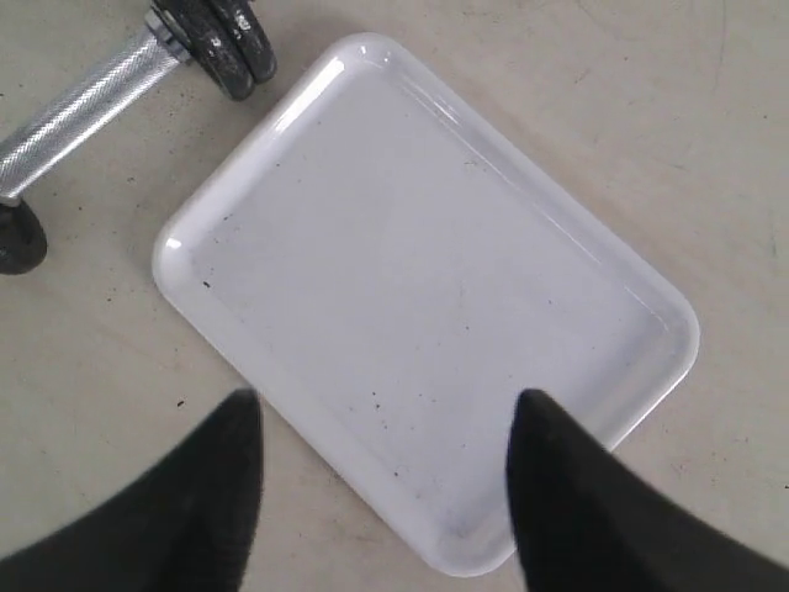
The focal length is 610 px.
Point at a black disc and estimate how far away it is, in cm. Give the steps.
Pixel: (22, 239)
Edges: (23, 202), (23, 273)
Size in the image = 273 − 202 = 71 px
Real size ≈ 3.9 cm
Distance = focal length × real size ÷ size in the image = 610 × 3.9 ÷ 71 = 33.5 cm
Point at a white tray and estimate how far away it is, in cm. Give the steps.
Pixel: (385, 265)
Edges: (297, 429), (544, 174)
Size in the image = √((544 − 297)² + (429 − 174)²) = 355 px
Real size ≈ 19.3 cm
Distance = focal length × real size ÷ size in the image = 610 × 19.3 ÷ 355 = 33.2 cm
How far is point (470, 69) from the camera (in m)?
0.340
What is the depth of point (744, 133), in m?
0.323
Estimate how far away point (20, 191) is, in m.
0.334
